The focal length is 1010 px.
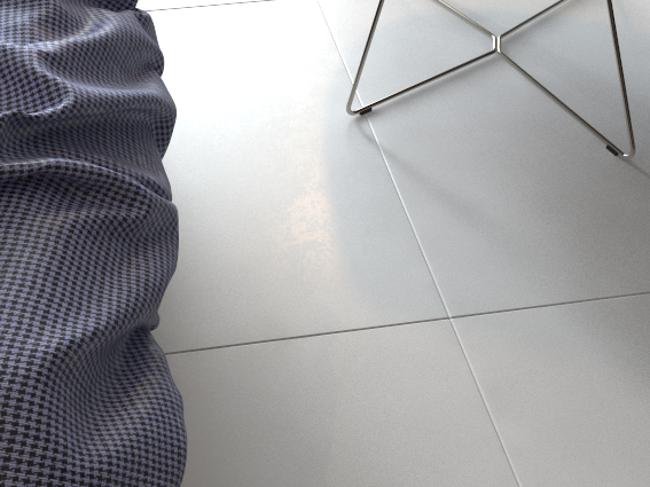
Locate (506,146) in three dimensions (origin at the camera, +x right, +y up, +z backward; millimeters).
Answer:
(374, 204, -2134)

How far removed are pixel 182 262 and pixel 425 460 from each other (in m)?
0.57

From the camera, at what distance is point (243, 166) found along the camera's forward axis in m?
2.04

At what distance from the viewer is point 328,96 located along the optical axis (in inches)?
87.7

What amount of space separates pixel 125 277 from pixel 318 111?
106 centimetres

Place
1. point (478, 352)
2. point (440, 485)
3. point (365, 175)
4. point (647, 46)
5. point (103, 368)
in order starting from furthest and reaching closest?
point (647, 46) > point (365, 175) > point (478, 352) > point (440, 485) > point (103, 368)

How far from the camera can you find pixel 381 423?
162 cm

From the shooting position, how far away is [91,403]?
3.66 ft

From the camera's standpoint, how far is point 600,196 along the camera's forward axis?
204 centimetres

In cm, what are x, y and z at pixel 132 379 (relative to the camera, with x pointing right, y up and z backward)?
(-23, -16, -120)

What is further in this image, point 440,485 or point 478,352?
point 478,352

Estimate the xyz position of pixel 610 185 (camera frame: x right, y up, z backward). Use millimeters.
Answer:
(564, 118, -2064)

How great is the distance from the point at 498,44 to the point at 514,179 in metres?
0.47

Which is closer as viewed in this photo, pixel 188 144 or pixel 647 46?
pixel 188 144

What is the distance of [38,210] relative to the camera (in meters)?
1.17

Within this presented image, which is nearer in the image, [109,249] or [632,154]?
[109,249]

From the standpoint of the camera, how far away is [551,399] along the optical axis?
1.68 metres

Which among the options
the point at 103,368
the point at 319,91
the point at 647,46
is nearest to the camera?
the point at 103,368

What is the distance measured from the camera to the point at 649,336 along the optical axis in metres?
1.79

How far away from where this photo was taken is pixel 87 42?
4.60ft

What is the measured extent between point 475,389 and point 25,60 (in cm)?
88

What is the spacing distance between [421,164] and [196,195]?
0.46 meters

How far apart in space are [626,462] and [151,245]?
0.81 m
